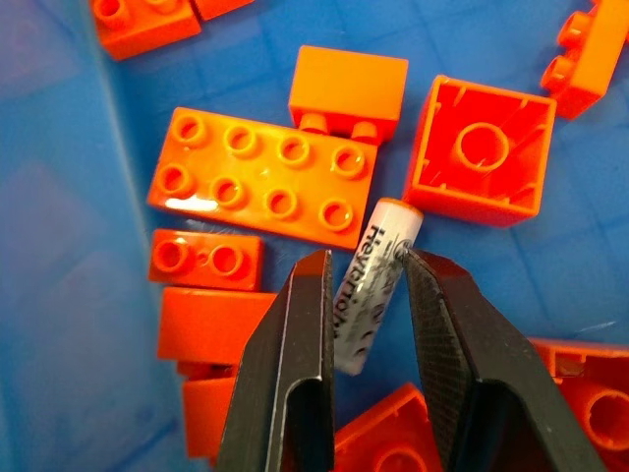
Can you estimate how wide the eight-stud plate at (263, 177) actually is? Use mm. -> 31 mm
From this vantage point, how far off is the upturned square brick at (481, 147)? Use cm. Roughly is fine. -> 11 cm
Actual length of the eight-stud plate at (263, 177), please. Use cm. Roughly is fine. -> 6 cm
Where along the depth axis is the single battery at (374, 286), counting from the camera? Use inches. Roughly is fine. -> 4 in
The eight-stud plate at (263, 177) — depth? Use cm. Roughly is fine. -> 11 cm
